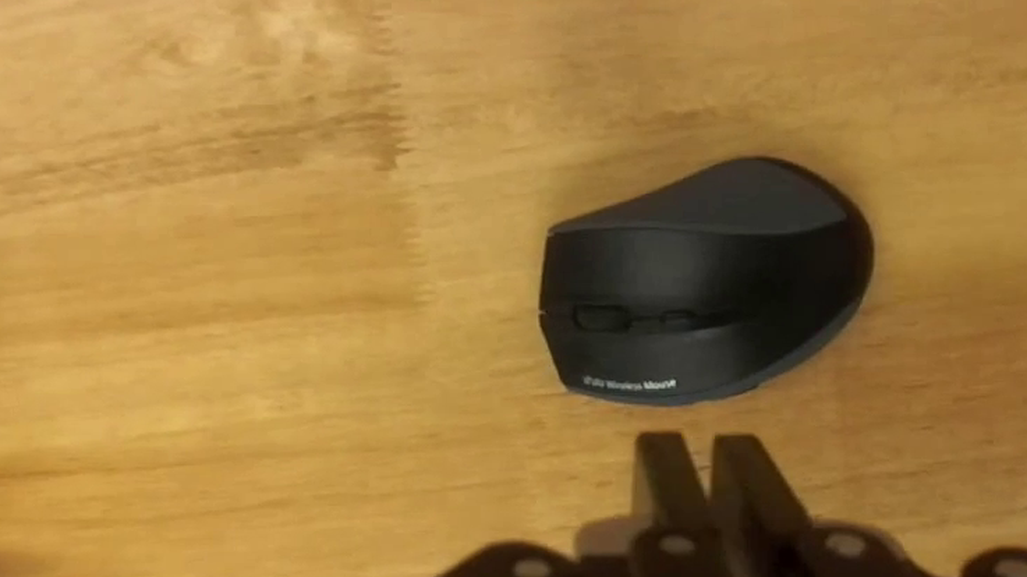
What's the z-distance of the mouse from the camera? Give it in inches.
Depth: 11.7 in.
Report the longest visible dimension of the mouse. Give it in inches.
About 4.1 in.
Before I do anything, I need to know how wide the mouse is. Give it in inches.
The mouse: about 2.6 in.
